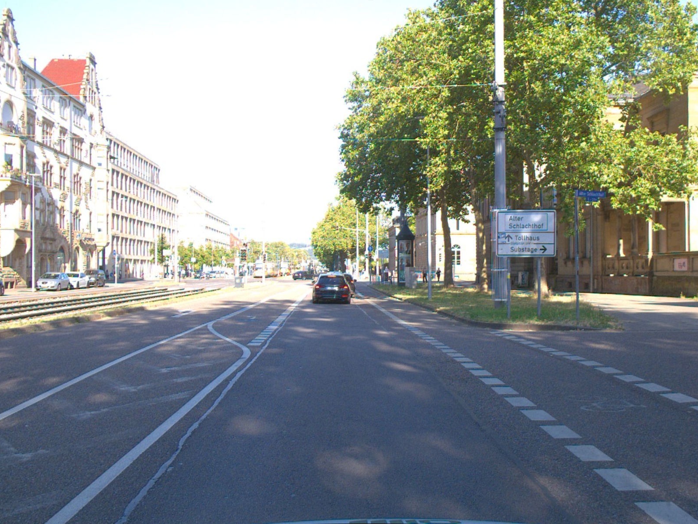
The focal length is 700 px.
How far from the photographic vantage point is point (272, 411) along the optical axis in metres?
7.28

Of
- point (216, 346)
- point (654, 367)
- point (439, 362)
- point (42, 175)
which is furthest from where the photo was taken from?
point (42, 175)

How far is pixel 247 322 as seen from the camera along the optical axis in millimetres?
20457

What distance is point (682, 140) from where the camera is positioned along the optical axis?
28113mm

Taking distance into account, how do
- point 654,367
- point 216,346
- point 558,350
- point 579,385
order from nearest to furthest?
point 579,385
point 654,367
point 558,350
point 216,346

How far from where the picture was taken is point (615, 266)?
3480 cm

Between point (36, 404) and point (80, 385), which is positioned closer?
point (36, 404)

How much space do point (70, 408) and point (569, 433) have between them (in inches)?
198

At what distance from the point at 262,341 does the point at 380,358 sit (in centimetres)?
389

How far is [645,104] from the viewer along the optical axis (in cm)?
3534

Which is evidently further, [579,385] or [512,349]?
[512,349]

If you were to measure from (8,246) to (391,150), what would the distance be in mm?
34008

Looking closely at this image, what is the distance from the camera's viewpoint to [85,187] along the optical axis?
254ft

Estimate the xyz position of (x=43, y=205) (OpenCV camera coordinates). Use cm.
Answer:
(-2848, -498, 6645)

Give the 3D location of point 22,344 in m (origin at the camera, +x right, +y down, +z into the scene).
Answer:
(-6.21, 1.49, 13.57)

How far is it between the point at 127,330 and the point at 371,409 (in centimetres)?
1154

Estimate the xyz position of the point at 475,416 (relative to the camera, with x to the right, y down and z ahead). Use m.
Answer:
(1.26, 1.46, 6.95)

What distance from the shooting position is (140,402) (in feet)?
25.5

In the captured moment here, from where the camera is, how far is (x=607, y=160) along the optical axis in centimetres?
2638

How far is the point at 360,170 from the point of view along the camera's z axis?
47.0 m

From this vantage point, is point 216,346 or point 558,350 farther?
point 216,346

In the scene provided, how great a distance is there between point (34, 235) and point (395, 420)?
182ft

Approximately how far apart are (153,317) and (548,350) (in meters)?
13.8
